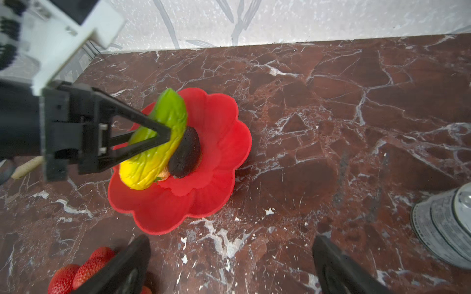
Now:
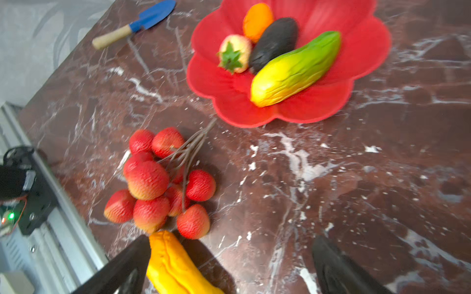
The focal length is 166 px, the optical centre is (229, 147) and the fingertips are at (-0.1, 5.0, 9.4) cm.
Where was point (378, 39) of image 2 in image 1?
[244, 135]
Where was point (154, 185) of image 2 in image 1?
out of view
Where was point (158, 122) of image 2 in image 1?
[89, 242]
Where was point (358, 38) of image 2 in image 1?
[232, 137]
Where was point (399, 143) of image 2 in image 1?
[285, 201]
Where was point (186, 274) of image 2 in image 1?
out of view
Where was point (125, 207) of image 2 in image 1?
out of view
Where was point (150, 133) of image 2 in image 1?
[72, 269]
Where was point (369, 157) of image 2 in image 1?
[269, 219]
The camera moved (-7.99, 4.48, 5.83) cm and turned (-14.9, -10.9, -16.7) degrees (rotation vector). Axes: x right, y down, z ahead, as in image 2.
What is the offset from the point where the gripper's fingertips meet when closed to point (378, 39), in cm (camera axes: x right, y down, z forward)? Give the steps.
Match in image 1: (244, 135)
Lens distortion: small
Without the rotation = (244, 135) rotated by (14.9, 10.9, 16.7) degrees = (288, 99)
Shift in x = 288 - 378 = -90 px
Pixels from centre = 288 - 229 = 59 px
Depth = (focal length · move right - pixels from centre · move ahead) / shift = (166 · (-7.99) - 59 · 5.83) / (-90) = (-1326.34 - 343.97) / (-90) = -1670.31 / (-90) = 18.6 cm
Right of the camera ≈ 16.8 cm
Down from the camera ≈ -11.4 cm
From the fingertips = (right, down, depth) - fingertips = (16.8, -11.4, 18.6) - (-0.1, 5.0, 9.4) = (16.9, -16.4, 9.2) cm
Is that point where the fingertips would close? no
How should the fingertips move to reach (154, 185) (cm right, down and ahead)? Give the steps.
Match in image 1: out of view, so can't triangulate
Depth by eye ≈ 16.8 cm
Right of the camera ≈ -7.5 cm
Down from the camera ≈ 3.6 cm
From the fingertips = (right, down, depth) - fingertips = (-7.5, 3.6, 16.8) - (-0.1, 5.0, 9.4) = (-7.4, -1.4, 7.4) cm
Is that point where the fingertips would close? no
